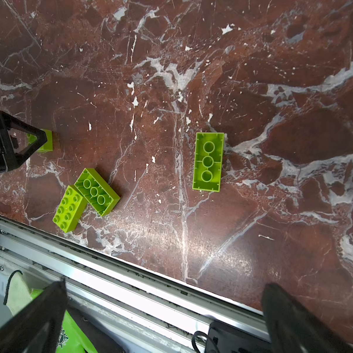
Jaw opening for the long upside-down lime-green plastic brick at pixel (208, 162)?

3.2 cm.

